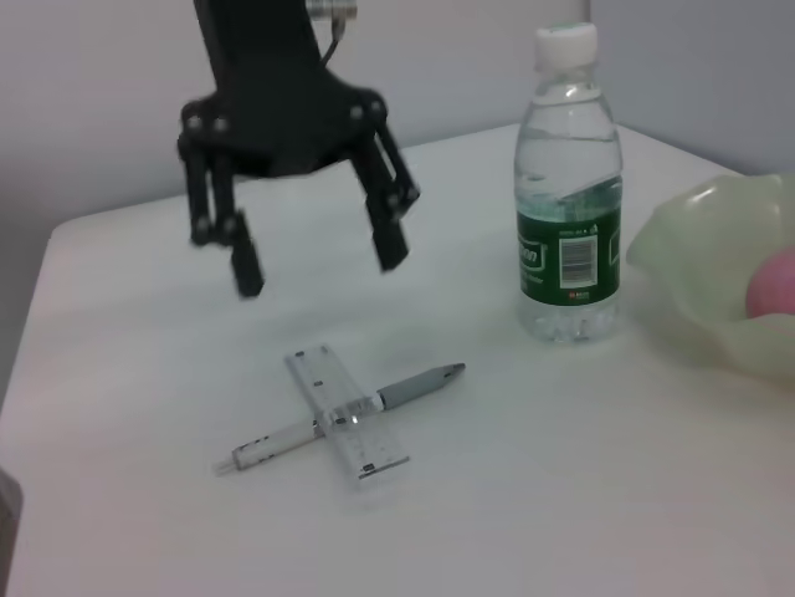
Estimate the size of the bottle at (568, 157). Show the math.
Real size ≈ 17.6 cm
Endpoints: (568, 25), (568, 341)
Size in the image = 341 − 25 = 316 px
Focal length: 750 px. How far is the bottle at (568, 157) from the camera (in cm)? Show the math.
Depth = focal length × real size / size in the image = 750 × 17.6 / 316 = 41.8 cm
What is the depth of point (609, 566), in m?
0.306
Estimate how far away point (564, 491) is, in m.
0.346
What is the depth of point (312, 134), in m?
0.349
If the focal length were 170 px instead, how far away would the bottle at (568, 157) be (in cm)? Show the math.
Depth = focal length × real size / size in the image = 170 × 17.6 / 316 = 9.5 cm
